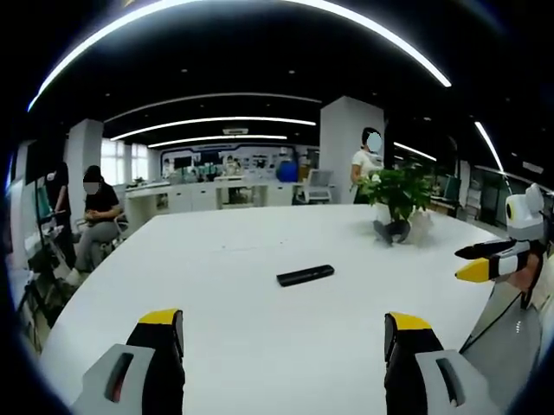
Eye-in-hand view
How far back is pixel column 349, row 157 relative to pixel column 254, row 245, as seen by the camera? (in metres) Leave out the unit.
2.11

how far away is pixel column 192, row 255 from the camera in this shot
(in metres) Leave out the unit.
0.52

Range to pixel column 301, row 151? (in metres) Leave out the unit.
5.06

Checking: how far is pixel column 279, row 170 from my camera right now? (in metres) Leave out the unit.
3.09

